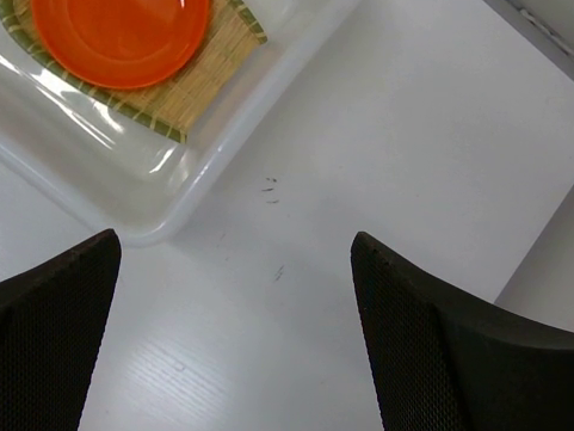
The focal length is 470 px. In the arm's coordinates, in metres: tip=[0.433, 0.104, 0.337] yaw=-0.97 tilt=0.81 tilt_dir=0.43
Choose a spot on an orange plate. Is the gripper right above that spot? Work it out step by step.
Orange plate: at (121, 0)
Where the gripper would land: (200, 186)
Gap right in the picture ≈ -0.065 m
Gap up in the picture ≈ 0.157 m
Picture right, in the arm's axes = (cos(yaw), sin(yaw)) = (cos(-0.97), sin(-0.97)) = (0.565, -0.825)
Picture up, in the arm's axes = (-sin(yaw), cos(yaw)) = (0.825, 0.565)
Move = gap right · picture right + gap up · picture up = -0.065 · (0.565, -0.825) + 0.157 · (0.825, 0.565) = (0.093, 0.142) m
Goal = tip + move = (0.433, 0.104) + (0.093, 0.142) = (0.526, 0.246) m
Distance to move = √(0.093² + 0.142²) = 0.170 m
Lined up (within 0.02 m)? 0.170 ≥ 0.02, so no
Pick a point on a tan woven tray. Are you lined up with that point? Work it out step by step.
Tan woven tray: at (168, 108)
Where the gripper would land: (200, 186)
Gap right in the picture ≈ -0.023 m
Gap up in the picture ≈ 0.063 m
Picture right, in the arm's axes = (cos(yaw), sin(yaw)) = (cos(-0.97), sin(-0.97)) = (0.565, -0.825)
Picture up, in the arm's axes = (-sin(yaw), cos(yaw)) = (0.825, 0.565)
Move = gap right · picture right + gap up · picture up = -0.023 · (0.565, -0.825) + 0.063 · (0.825, 0.565) = (0.039, 0.055) m
Goal = tip + move = (0.433, 0.104) + (0.039, 0.055) = (0.472, 0.159) m
Distance to move = √(0.039² + 0.055²) = 0.067 m
Lined up (within 0.02 m)? 0.067 ≥ 0.02, so no
